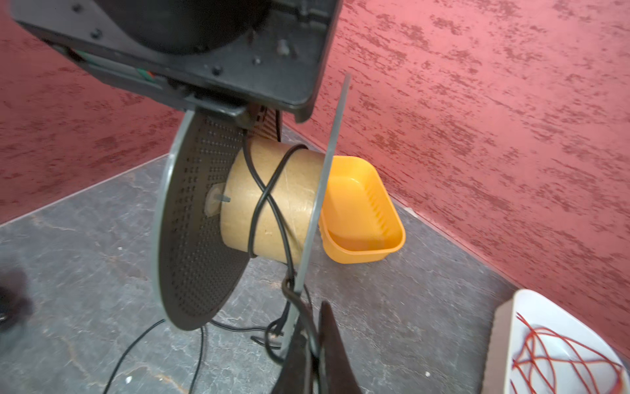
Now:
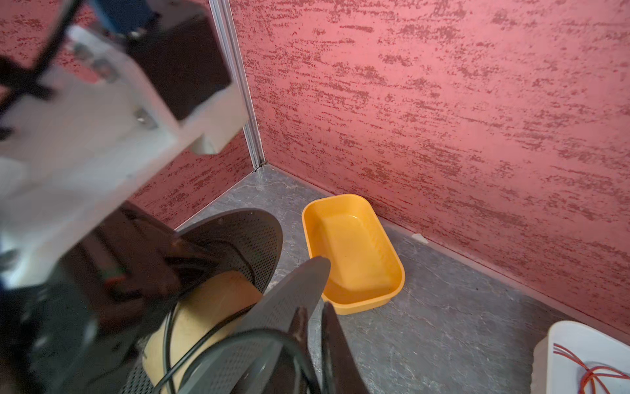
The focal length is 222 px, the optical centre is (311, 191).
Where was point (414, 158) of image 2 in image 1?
[431, 132]
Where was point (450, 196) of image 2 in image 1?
[453, 174]
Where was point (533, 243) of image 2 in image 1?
[511, 227]
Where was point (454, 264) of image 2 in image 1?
[439, 238]
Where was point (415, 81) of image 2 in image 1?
[459, 53]
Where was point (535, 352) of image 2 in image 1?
[497, 313]
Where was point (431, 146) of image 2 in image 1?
[452, 122]
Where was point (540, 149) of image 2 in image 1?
[548, 142]
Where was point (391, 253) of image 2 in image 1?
[392, 216]
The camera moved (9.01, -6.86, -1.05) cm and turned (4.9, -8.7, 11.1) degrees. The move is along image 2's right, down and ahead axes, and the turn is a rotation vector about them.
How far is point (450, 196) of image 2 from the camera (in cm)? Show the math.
Same point in image 1: (453, 174)
Lens distortion: small
Corrected for the turn = (453, 174) rotated by (-4.9, 8.7, -11.1) degrees = (499, 159)
Disparity in x = 499 - 450 = 49 px
Pixels from centre = 499 - 311 = 188 px
Depth = (focal length * move right - pixels from centre * move ahead) / disparity = (222 * 9.01 - 188 * (-1.05)) / 49 = (2000.22 - (-197.4)) / 49 = 2197.62 / 49 = 44.8 cm
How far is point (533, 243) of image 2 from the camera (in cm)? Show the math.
Same point in image 1: (511, 227)
Lens distortion: small
Corrected for the turn = (511, 227) rotated by (-4.9, 8.7, -11.1) degrees = (591, 204)
Disparity in x = 591 - 533 = 58 px
Pixels from centre = 591 - 311 = 280 px
Depth = (focal length * move right - pixels from centre * move ahead) / disparity = (222 * 9.01 - 280 * (-1.05)) / 58 = (2000.22 - (-294)) / 58 = 2294.22 / 58 = 39.6 cm
